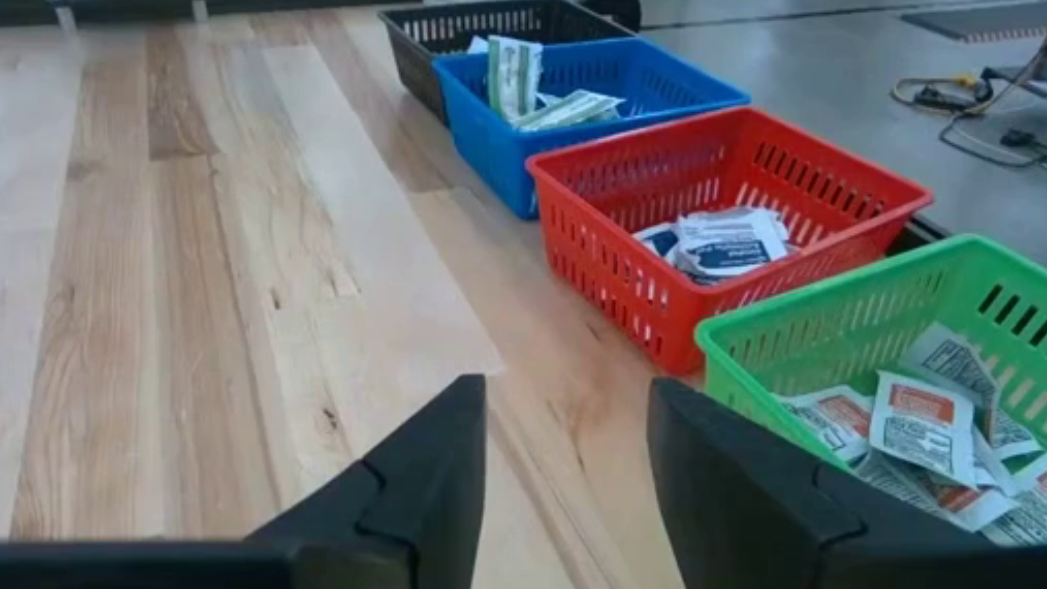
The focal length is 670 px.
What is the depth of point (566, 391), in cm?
26.7
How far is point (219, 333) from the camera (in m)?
0.28
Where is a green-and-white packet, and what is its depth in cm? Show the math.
Pixel: (515, 56)
Opposite edges: (488, 77), (537, 81)
Span in pixels = sqrt((537 - 488)^2 + (81 - 77)^2) = 49 px
Actual span: about 3.1 cm
Distance from the camera = focal length * actual span / span in pixels = 670 * 3.1 / 49 = 42.4 cm
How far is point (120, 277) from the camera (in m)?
0.30
